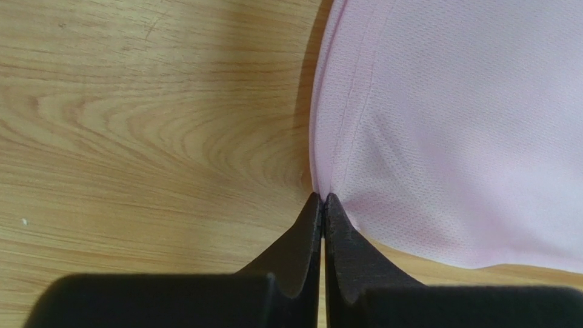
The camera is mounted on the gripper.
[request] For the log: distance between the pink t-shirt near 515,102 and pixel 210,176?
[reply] 4.9 in.
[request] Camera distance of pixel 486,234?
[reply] 7.3 in.
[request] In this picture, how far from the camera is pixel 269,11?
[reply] 4.7 in.
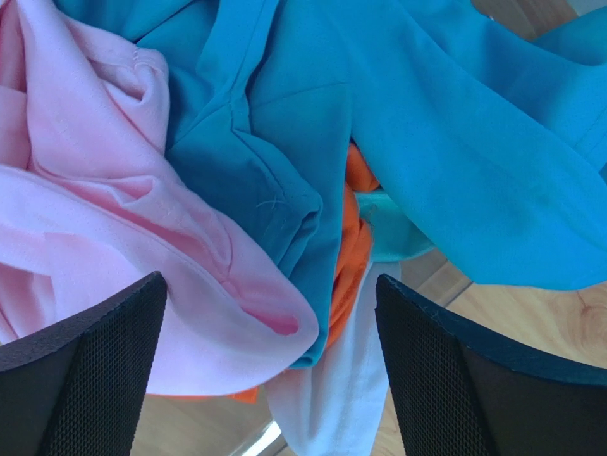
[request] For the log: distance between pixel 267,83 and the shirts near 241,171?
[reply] 1.6 in.
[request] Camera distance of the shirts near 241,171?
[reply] 7.1 in.
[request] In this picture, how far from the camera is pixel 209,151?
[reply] 7.1 in.
